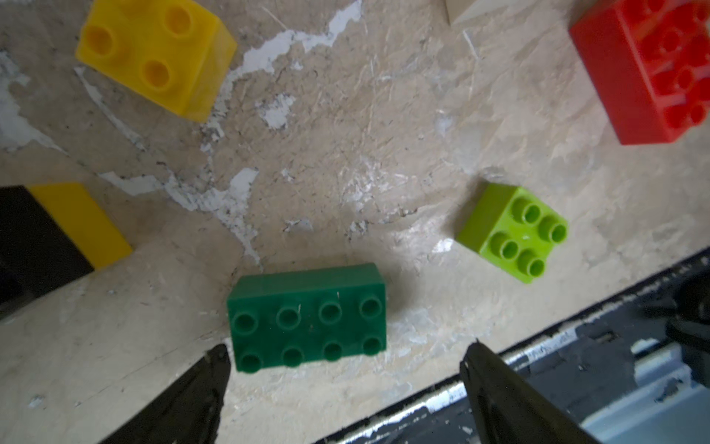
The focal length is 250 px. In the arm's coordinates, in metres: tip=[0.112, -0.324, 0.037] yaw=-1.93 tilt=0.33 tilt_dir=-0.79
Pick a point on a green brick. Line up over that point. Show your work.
Green brick: at (301, 316)
Where the gripper would land: (349, 343)
Offset right in the image ≈ -0.019 m
Offset up in the image ≈ 0.013 m
Image right, in the arm's axes = (cos(yaw), sin(yaw)) = (cos(-1.93), sin(-1.93)) = (-0.352, -0.936)
Image up, in the arm's axes = (-sin(yaw), cos(yaw)) = (0.936, -0.352)
Move = offset right * image right + offset up * image up = -0.019 * (-0.352, -0.936) + 0.013 * (0.936, -0.352) = (0.019, 0.013) m
Goal = tip + move = (0.112, -0.324) + (0.019, 0.013) = (0.131, -0.311) m
Distance to move = sqrt(0.019^2 + 0.013^2) = 0.023 m
Lined up before moving (within 0.02 m)? 0.023 >= 0.02, so no
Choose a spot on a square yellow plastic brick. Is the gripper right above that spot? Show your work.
Square yellow plastic brick: at (161, 45)
Where the gripper would land: (349, 343)
Offset right in the image ≈ -0.058 m
Offset up in the image ≈ 0.103 m
Image right, in the arm's axes = (cos(yaw), sin(yaw)) = (cos(-1.93), sin(-1.93)) = (-0.352, -0.936)
Image up, in the arm's axes = (-sin(yaw), cos(yaw)) = (0.936, -0.352)
Move = offset right * image right + offset up * image up = -0.058 * (-0.352, -0.936) + 0.103 * (0.936, -0.352) = (0.117, 0.018) m
Goal = tip + move = (0.112, -0.324) + (0.117, 0.018) = (0.229, -0.306) m
Distance to move = sqrt(0.117^2 + 0.018^2) = 0.118 m
Lined up (within 0.02 m)? 0.118 >= 0.02, so no
